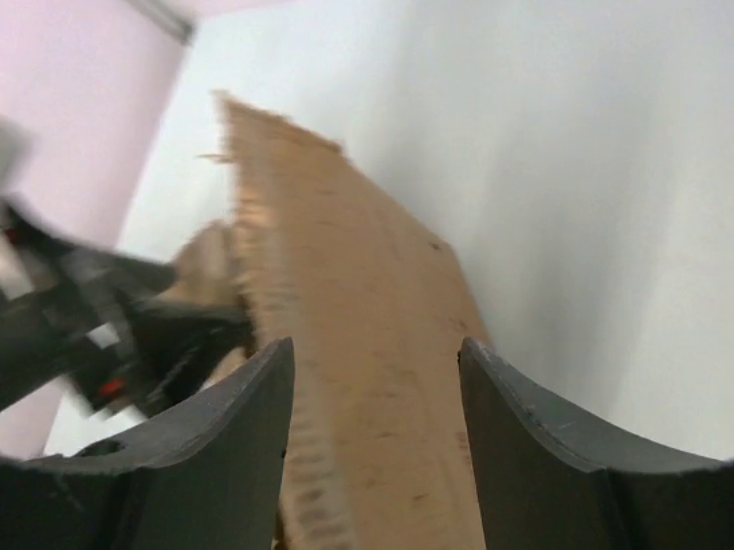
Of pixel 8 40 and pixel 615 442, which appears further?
pixel 8 40

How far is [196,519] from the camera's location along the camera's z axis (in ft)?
0.235

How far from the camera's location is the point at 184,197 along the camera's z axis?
73.8 centimetres

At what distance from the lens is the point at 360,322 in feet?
0.906

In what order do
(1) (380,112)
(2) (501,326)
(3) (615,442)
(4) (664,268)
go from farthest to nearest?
1. (1) (380,112)
2. (2) (501,326)
3. (4) (664,268)
4. (3) (615,442)

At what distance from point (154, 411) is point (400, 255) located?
17.9cm

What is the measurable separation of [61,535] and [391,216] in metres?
0.339

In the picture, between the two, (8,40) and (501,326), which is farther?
(8,40)

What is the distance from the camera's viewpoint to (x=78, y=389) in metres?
0.260

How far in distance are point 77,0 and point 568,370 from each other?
2.593ft

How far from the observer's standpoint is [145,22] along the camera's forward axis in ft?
2.695

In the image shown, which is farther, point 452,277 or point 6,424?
point 6,424

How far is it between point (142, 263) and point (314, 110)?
1.158 ft

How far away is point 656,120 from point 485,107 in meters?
0.157

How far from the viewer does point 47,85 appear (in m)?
0.727

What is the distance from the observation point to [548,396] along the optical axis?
0.100 meters

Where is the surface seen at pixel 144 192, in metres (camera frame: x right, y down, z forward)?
(-0.331, -0.123, 0.797)

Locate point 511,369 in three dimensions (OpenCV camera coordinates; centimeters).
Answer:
(3.2, 2.1, 11.4)

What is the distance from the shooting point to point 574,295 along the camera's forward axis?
1.373 ft

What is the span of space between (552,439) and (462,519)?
19.9cm

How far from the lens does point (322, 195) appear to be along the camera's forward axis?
31.3 cm

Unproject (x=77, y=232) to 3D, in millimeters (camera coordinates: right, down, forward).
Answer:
(-424, -62, 784)

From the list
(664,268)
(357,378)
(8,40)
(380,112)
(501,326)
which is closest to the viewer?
(357,378)
